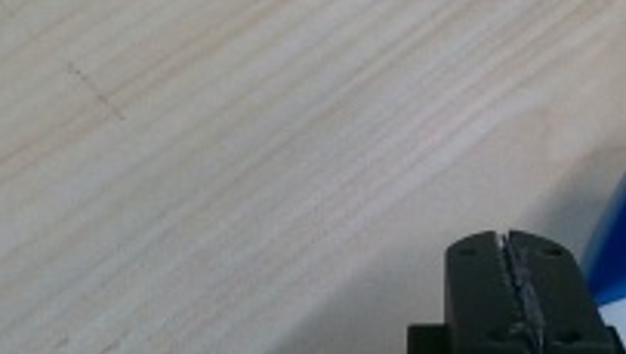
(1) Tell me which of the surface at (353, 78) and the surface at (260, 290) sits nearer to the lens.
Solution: surface at (260, 290)
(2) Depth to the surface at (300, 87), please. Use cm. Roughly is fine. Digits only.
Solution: 15
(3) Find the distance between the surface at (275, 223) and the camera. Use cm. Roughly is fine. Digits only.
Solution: 14
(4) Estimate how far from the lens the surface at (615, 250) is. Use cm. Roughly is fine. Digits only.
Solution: 10
